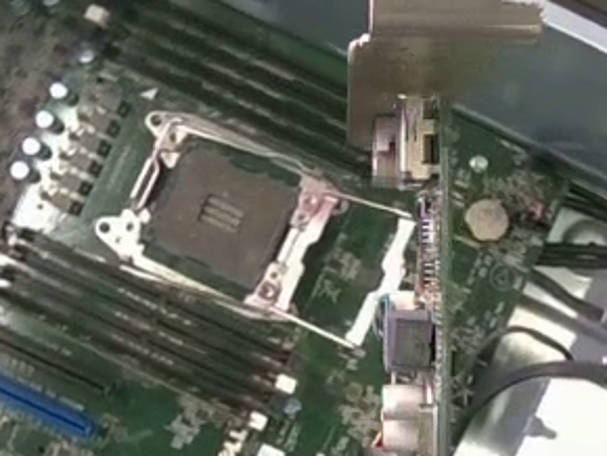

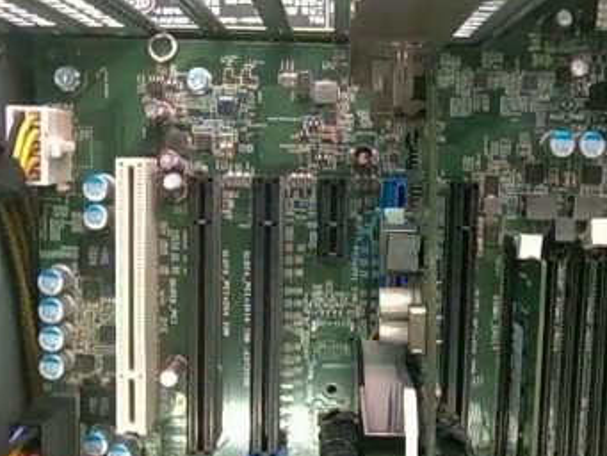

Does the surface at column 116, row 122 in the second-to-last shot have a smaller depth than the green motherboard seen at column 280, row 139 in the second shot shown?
nope
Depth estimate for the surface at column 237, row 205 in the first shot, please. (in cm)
about 39.2 cm
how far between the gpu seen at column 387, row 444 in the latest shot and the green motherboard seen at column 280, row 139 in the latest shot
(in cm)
about 11.5 cm
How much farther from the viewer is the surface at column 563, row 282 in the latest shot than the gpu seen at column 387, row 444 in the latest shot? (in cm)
about 8.5 cm
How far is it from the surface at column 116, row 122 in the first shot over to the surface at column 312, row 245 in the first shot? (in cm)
about 10.9 cm
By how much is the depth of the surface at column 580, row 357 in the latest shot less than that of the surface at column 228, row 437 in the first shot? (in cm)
15.7 cm
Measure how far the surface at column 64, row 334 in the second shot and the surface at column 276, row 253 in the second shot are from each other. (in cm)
about 7.2 cm
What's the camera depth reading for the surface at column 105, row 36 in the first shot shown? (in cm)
about 40.2 cm
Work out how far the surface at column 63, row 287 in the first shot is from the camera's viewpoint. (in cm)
about 39.1 cm
